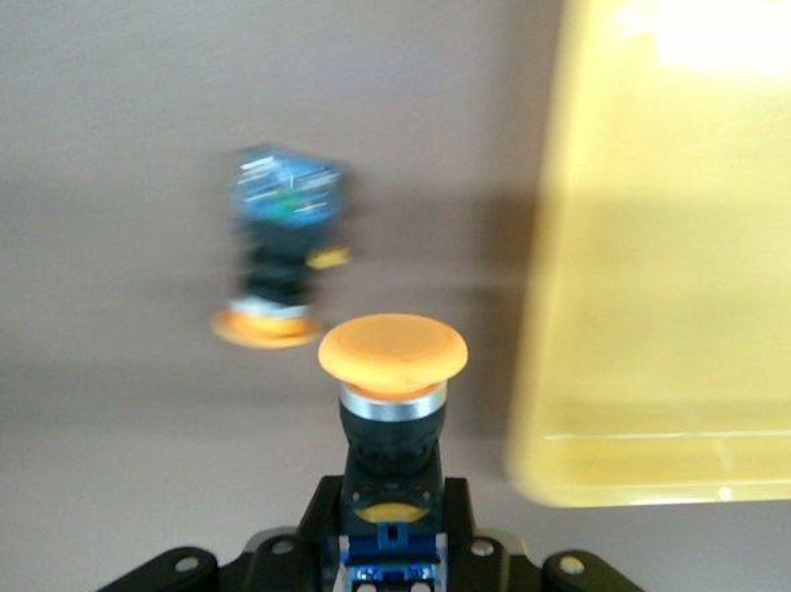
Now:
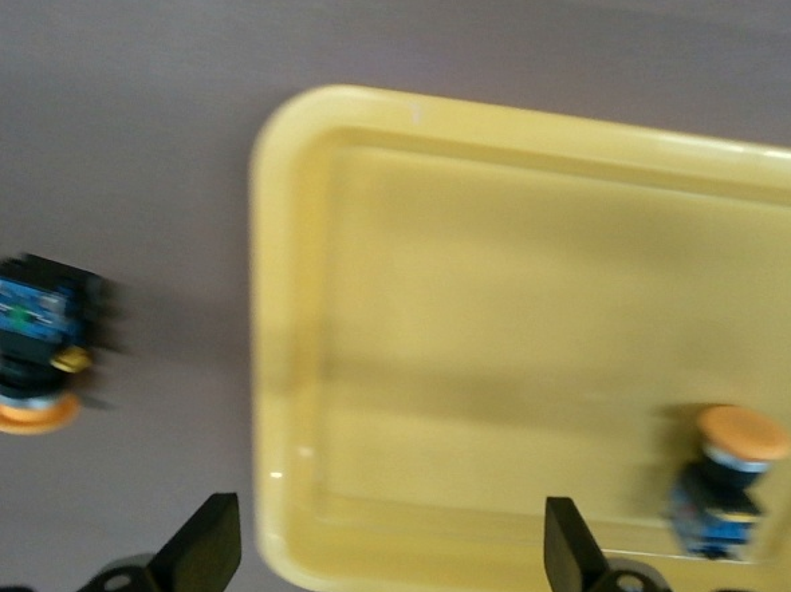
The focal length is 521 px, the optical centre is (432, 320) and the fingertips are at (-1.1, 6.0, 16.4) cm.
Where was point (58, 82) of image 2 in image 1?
out of view
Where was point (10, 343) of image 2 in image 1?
[267, 239]
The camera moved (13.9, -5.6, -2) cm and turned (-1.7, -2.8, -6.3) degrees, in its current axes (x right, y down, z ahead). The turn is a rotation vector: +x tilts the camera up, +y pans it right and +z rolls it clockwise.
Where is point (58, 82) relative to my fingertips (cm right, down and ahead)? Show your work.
Same point in image 1: out of view, so can't triangulate
Depth ≈ 21.0 cm
Right of the camera ≈ -15.3 cm
Down from the camera ≈ -9.8 cm
From the fingertips = (right, down, depth) - fingertips = (-15.3, -9.8, 21.0) - (-1.1, 6.0, 16.4) = (-14.2, -15.8, 4.6) cm
Would the fingertips close on that exact spot? no
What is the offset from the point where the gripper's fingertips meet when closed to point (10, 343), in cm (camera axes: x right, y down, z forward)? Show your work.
Same point in image 1: (267, 239)
Lens distortion: small
Corrected for the turn = (267, 239) rotated by (1.7, 2.8, 6.3) degrees = (304, 208)
Parallax in x = 304 - 10 = 294 px
Pixels from centre = 304 - 432 = -128 px
Depth = (focal length × move right - pixels from centre × move ahead) / parallax = (521 × 13.9 - (-128) × (-2)) / 294 = (7241.9 - 256) / 294 = 6985.9 / 294 = 23.8 cm
Right of the camera ≈ -19.6 cm
Down from the camera ≈ 1.0 cm
From the fingertips = (right, down, depth) - fingertips = (-19.6, 1.0, 23.8) - (-1.1, 6.0, 16.4) = (-18.5, -5.0, 7.4) cm
Would the fingertips close on that exact spot? no
